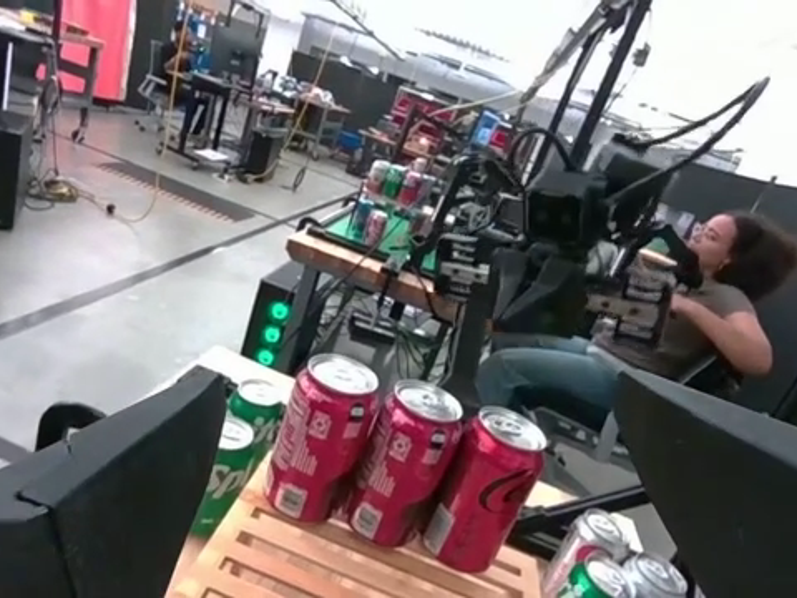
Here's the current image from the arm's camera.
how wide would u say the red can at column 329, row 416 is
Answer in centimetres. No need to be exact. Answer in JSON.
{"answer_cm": 6}
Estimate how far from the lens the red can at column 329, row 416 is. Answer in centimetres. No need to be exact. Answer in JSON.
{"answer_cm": 39}
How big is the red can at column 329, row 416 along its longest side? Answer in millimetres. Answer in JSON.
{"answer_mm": 130}
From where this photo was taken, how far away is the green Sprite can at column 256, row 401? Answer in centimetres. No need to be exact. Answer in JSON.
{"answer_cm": 63}
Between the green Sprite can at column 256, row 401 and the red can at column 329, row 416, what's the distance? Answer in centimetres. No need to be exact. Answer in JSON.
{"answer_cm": 27}
